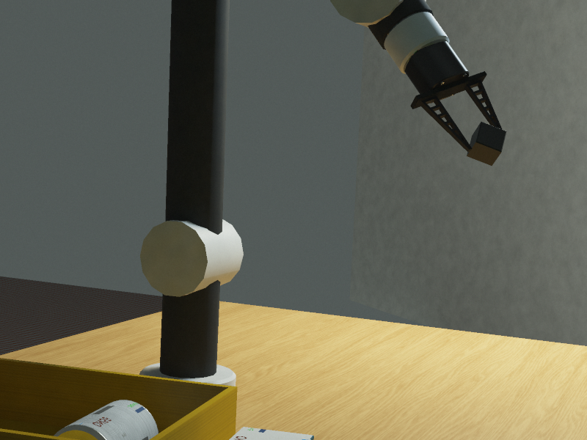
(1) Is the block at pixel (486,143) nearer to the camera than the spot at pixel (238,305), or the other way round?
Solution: The block at pixel (486,143).
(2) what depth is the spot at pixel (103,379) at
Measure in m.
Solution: Roughly 1.21 meters.
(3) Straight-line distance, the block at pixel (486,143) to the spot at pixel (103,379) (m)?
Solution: Roughly 0.53 meters.
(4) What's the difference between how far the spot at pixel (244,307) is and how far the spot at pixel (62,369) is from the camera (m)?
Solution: Roughly 0.91 meters.
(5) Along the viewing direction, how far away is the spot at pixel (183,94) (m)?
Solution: Roughly 1.34 meters.
